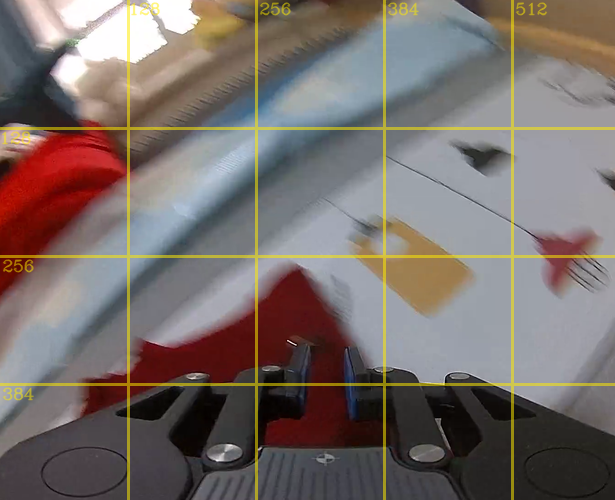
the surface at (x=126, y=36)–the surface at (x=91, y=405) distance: 68 in
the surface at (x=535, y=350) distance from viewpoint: 7 in
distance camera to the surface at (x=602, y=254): 8 in
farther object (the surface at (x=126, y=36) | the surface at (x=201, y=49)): the surface at (x=126, y=36)
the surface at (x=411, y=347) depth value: 9 in
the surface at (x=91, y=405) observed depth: 12 in
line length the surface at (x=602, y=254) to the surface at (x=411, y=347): 7 in
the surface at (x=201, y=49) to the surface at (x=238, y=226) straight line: 34 in
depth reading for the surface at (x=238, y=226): 17 in
